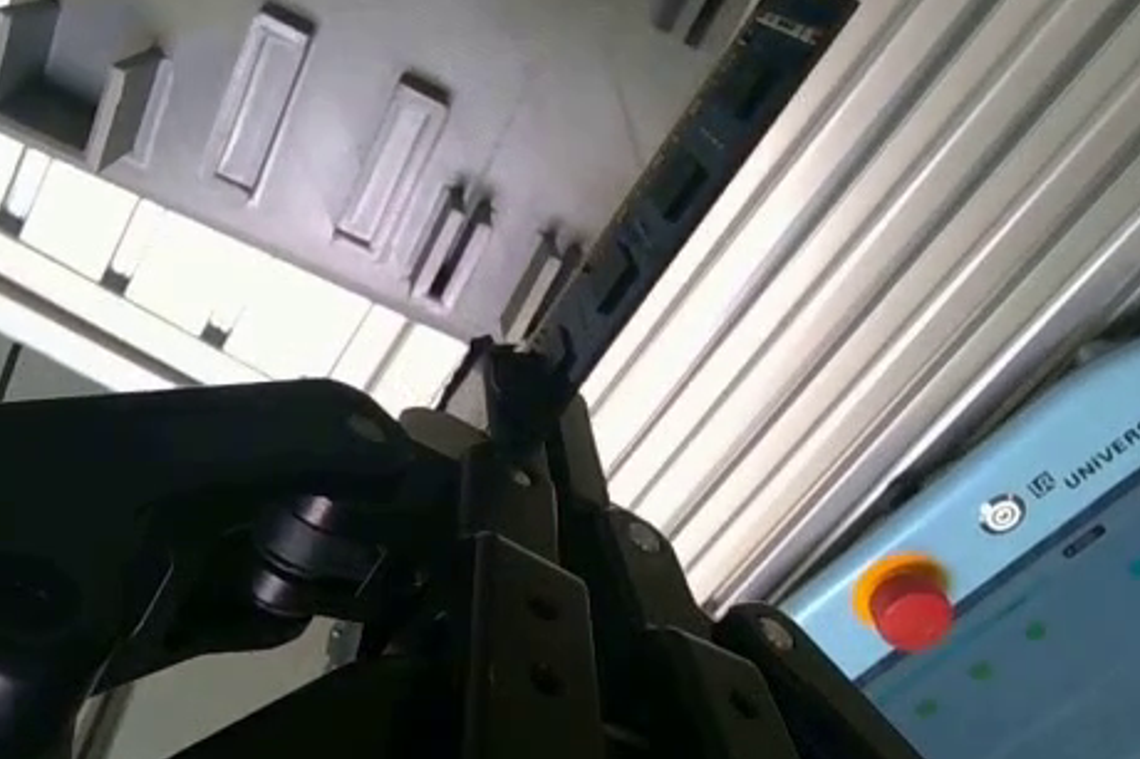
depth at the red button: 37.1 centimeters
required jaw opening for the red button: 2.8 centimeters
